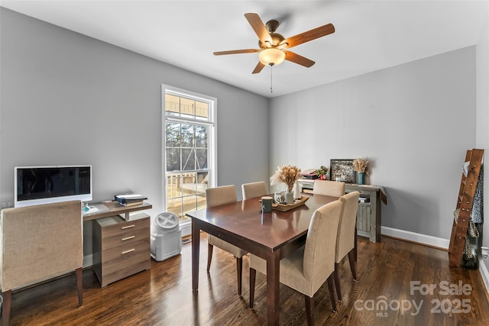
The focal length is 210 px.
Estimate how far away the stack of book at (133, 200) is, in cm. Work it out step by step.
Opposite edges: (115, 200), (147, 199)
Actual span: about 37.4 cm
Span in pixels = sqrt((147 - 115)^2 + (200 - 199)^2) = 32 px
Distance from the camera = focal length * actual span / span in pixels = 210 * 37.4 / 32 = 245.4 cm
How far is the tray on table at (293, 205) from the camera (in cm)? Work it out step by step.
Opposite edges: (272, 207), (308, 199)
Actual span: about 38.1 cm
Span in pixels = sqrt((308 - 272)^2 + (207 - 199)^2) = 37 px
Distance from the camera = focal length * actual span / span in pixels = 210 * 38.1 / 37 = 216.2 cm
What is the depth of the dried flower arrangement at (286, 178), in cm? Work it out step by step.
Opposite edges: (297, 166), (287, 191)
Actual span: about 28.4 cm
Span in pixels = sqrt((297 - 287)^2 + (191 - 166)^2) = 27 px
Distance from the camera = focal length * actual span / span in pixels = 210 * 28.4 / 27 = 220.9 cm
